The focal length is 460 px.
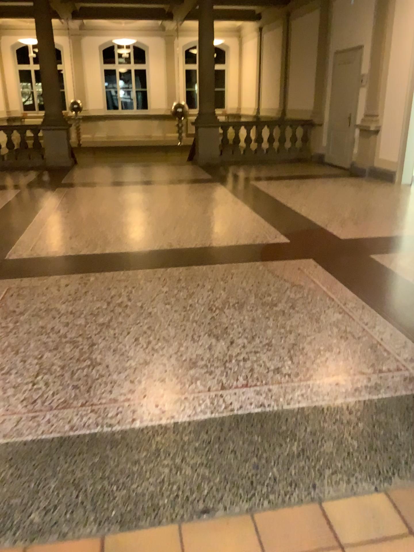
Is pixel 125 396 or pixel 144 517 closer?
pixel 144 517

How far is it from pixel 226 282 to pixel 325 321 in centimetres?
92

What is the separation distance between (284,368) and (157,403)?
2.33 ft

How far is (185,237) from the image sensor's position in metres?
4.82

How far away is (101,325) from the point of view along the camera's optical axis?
294 centimetres

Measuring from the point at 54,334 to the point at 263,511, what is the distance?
175cm

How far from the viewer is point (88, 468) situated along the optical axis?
180cm

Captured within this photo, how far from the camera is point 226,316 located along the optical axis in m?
3.06

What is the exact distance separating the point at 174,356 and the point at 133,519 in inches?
42.4

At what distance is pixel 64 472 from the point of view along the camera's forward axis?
5.85 feet

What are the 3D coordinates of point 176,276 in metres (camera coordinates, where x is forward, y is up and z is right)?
(3.76, -0.05, -0.24)

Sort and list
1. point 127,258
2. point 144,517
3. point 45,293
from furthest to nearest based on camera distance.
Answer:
1. point 127,258
2. point 45,293
3. point 144,517

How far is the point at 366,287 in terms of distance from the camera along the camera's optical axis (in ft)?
11.5

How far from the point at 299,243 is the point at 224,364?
2335 millimetres

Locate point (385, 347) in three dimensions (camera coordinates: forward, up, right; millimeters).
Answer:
(2654, -445, 1037)

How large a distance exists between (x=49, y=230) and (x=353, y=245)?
3127mm

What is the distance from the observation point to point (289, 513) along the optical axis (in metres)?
1.59

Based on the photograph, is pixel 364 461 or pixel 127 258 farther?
pixel 127 258

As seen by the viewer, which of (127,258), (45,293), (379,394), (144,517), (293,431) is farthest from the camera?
(127,258)

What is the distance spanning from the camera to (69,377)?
2406 millimetres

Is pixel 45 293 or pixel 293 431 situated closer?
pixel 293 431

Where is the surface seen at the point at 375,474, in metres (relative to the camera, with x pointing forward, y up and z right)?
(1.76, -0.78, 0.65)

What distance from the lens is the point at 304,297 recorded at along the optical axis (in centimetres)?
334
